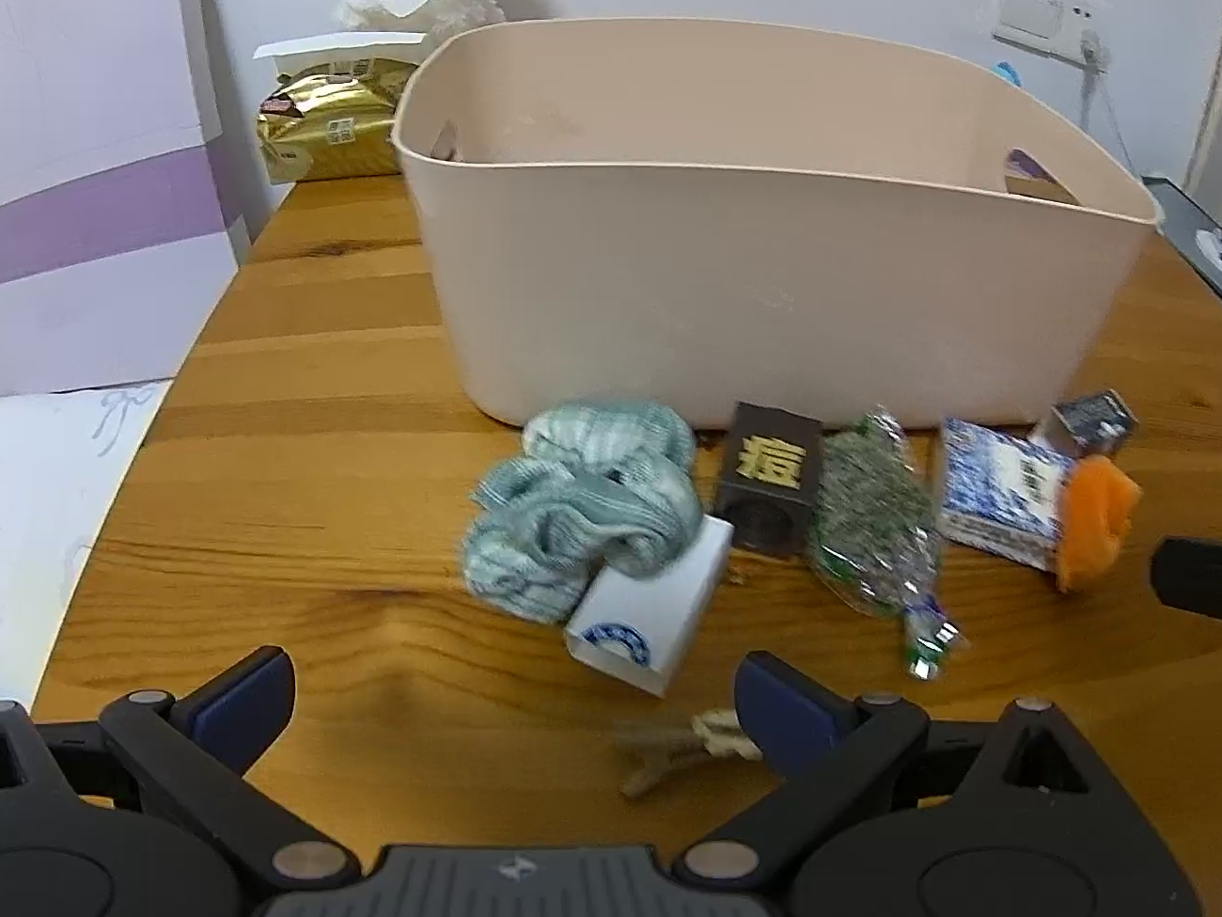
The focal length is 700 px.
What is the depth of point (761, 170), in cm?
16.7
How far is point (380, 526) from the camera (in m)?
0.25
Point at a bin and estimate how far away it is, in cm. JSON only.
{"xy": [701, 215], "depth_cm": 18.2}
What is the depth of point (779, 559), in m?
0.23
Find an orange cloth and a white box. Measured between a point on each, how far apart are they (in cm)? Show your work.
Orange cloth: at (1098, 499), depth: about 18.3 cm
White box: at (634, 627), depth: about 20.1 cm
Difference in the image plane: about 17.3 cm
Depth difference = 20.1 - 18.3 = 1.8 cm
Total distance = sqrt(difference in the image plane^2 + depth difference^2) = sqrt(17.3^2 + 1.8^2) = 17.4 cm
